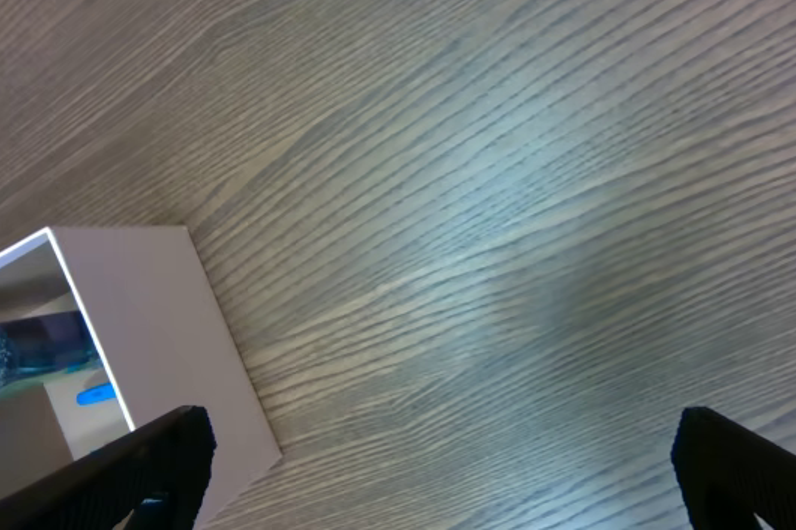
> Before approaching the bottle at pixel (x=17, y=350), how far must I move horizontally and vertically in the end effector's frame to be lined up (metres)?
Left: 0.254 metres, down: 0.101 metres.
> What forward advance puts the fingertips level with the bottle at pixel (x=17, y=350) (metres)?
0.168 metres.
